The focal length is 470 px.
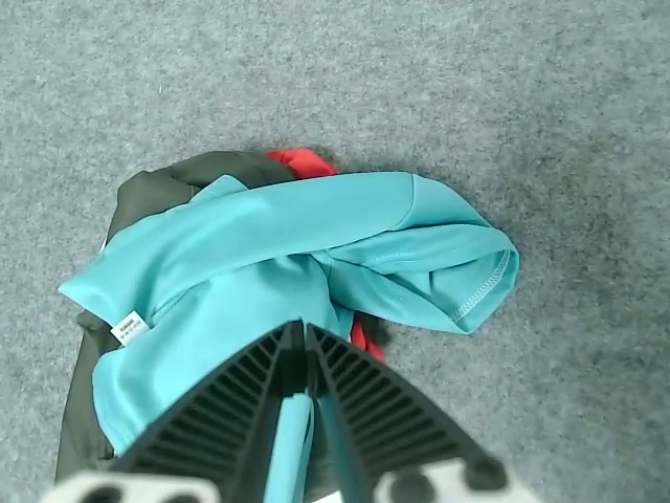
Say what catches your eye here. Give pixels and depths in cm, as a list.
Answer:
- dark olive shirt (158, 189): 25.7 cm

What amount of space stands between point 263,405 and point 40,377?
0.30m

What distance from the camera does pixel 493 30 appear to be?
29.5 cm

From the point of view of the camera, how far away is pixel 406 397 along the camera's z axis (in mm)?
97

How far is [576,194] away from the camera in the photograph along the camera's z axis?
28.4cm

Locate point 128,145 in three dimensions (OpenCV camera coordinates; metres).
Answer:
(-0.140, -0.071, 0.337)

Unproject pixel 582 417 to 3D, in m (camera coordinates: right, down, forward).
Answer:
(0.147, 0.098, 0.276)

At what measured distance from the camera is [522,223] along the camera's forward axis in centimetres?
28.7

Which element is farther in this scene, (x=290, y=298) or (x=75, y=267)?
(x=75, y=267)

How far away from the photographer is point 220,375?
105 mm

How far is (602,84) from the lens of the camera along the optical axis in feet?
0.93

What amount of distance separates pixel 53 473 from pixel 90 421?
0.326 feet

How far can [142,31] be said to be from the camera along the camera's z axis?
13.67 inches

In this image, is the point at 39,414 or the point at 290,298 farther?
the point at 39,414

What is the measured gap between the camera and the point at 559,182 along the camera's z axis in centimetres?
28.6

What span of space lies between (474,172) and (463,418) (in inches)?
5.81

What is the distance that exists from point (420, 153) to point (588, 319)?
5.45 inches

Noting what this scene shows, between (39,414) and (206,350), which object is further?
(39,414)
